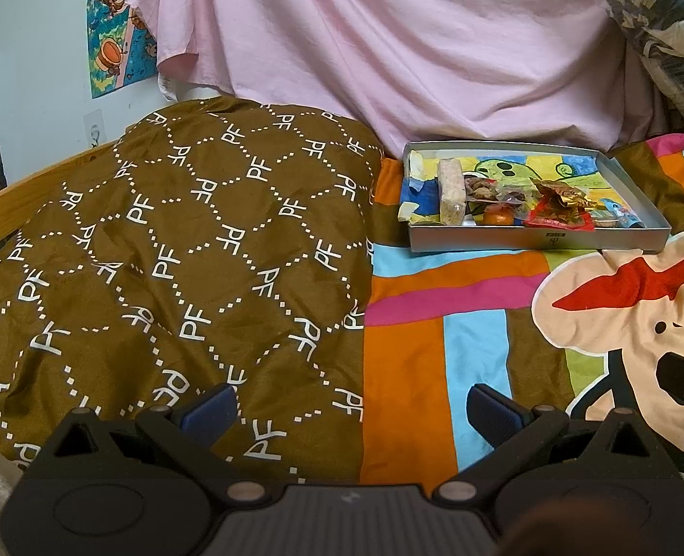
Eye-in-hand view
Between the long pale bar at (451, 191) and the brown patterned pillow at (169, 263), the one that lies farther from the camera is the long pale bar.
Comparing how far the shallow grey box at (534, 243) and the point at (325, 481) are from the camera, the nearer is the point at (325, 481).
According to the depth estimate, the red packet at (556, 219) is 35.0 cm from the camera.
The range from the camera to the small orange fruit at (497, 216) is 37.7 cm.
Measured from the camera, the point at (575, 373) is 27.1 cm away.
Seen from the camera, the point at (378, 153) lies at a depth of 50.3 cm.
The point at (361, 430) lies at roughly 24.2 cm from the camera.
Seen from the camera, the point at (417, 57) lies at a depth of 50.6 cm.
